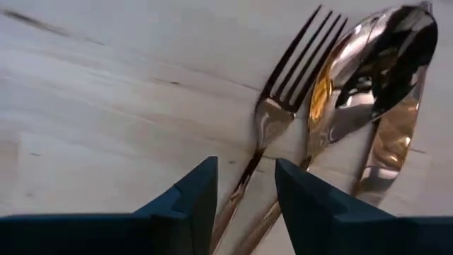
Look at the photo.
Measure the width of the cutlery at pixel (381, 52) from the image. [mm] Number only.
40
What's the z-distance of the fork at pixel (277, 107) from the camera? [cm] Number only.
11.8
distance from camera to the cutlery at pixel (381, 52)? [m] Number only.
0.103
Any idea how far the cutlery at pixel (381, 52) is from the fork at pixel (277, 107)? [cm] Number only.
5.2
